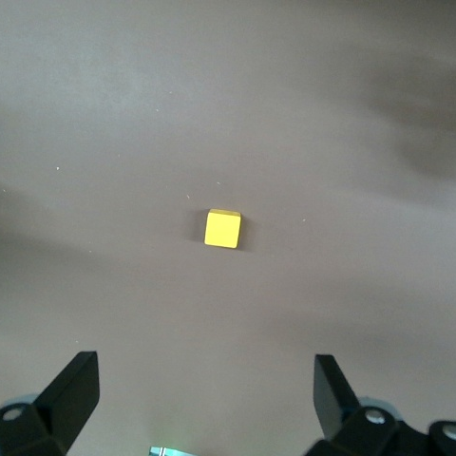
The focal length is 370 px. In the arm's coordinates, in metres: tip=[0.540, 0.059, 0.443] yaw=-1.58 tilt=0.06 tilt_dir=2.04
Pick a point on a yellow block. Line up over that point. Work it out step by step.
Yellow block: at (222, 233)
Spot straight below the gripper: (239, 230)
Error right in the image ≈ -0.026 m
Error up in the image ≈ -0.004 m
Image right, in the arm's axes = (cos(yaw), sin(yaw)) = (cos(-1.58), sin(-1.58)) = (-0.009, -1.000)
Image up, in the arm's axes = (-sin(yaw), cos(yaw)) = (1.000, -0.009)
Move = error right * image right + error up * image up = -0.026 * (-0.009, -1.000) + (-0.004) * (1.000, -0.009) = (-0.004, 0.026) m
Target = tip + move = (0.540, 0.059) + (-0.004, 0.026) = (0.536, 0.085) m
Distance to move = sqrt((-0.004)^2 + 0.026^2) = 0.026 m
Lined up to begin with (within 0.02 m)? 0.026 >= 0.02, so no
